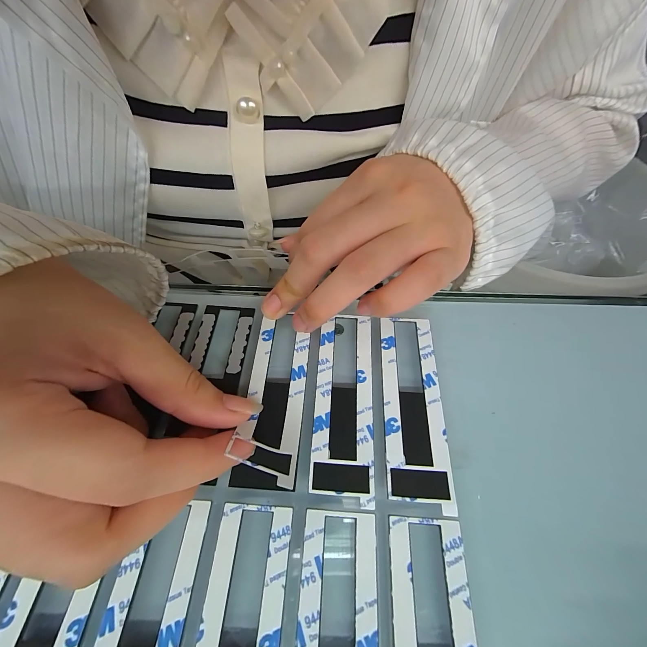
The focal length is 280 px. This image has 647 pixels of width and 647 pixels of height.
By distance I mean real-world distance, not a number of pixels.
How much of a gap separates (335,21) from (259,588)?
24.9 centimetres

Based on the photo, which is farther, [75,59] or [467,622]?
[75,59]

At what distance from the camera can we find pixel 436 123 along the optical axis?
0.500ft

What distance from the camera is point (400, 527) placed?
109mm

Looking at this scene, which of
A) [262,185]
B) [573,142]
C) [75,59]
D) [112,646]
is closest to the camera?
[112,646]

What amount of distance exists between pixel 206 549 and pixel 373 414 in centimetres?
8.4

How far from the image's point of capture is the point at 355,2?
135 mm

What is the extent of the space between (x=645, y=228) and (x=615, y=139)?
52.7 cm

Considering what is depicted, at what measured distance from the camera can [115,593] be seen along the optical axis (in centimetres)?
9.8

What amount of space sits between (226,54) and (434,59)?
0.373ft

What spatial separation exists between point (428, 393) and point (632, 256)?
2.359 ft

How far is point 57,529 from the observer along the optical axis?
0.075 m

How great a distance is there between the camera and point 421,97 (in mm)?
163

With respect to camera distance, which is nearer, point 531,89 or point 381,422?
point 381,422

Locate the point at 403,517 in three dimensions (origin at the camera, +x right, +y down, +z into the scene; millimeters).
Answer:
(32, 77, 111)

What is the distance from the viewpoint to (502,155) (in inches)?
5.81

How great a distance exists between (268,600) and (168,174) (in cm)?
22.0

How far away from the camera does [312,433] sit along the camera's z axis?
0.127 m

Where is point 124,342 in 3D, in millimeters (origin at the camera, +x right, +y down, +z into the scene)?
(-73, 7, 102)

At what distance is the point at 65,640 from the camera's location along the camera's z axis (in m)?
0.092

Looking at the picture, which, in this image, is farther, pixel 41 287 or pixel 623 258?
pixel 623 258

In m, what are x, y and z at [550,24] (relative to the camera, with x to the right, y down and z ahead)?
(0.135, -0.177, 0.165)

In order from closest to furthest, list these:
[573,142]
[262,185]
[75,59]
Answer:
1. [75,59]
2. [262,185]
3. [573,142]
